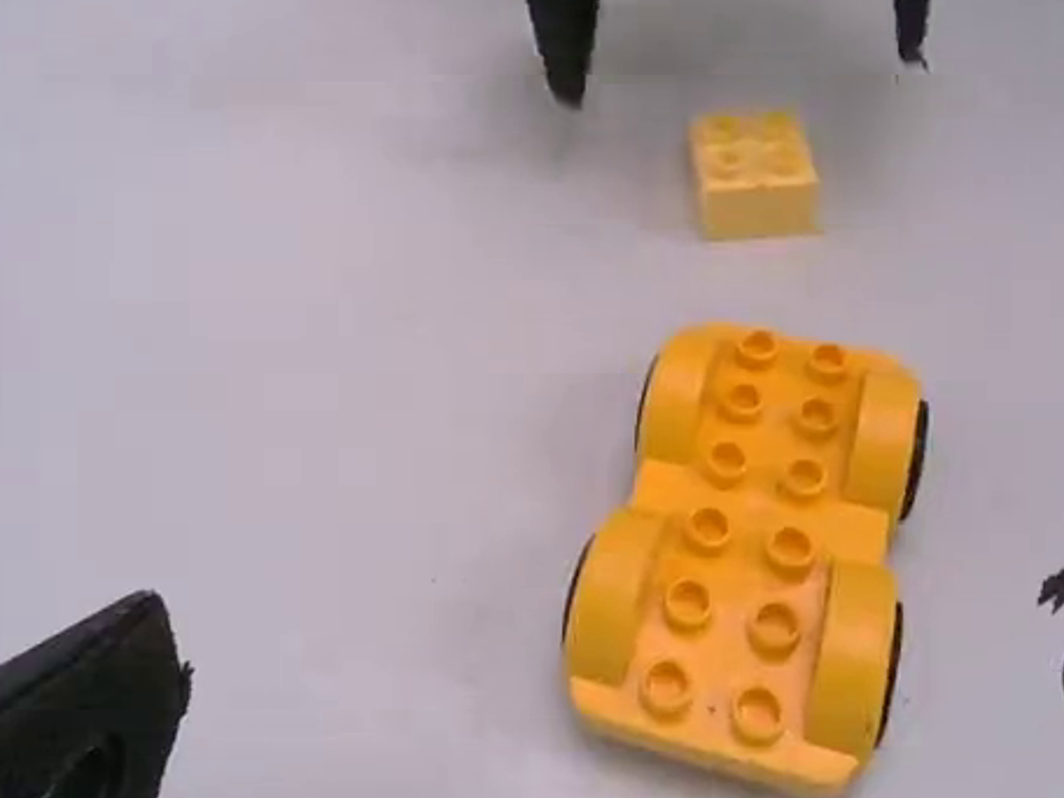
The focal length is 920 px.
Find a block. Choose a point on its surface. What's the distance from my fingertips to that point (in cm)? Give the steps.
Where the fingertips would meet: at (624, 638), depth: about 9.5 cm
Block: at (752, 159), depth: about 26.5 cm
Ahead = object depth - fingertip depth = 26.5 - 9.5 = 17.0 cm
Right of the fingertips: about 3.8 cm
Down from the fingertips: about -7.7 cm
Distance = sqrt(ahead^2 + right^2 + down^2) = sqrt(17.0^2 + 3.8^2 + (-7.7)^2) = 19.0 cm
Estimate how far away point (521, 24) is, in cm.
35.6
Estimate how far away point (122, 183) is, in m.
0.30
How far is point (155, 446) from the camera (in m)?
0.23
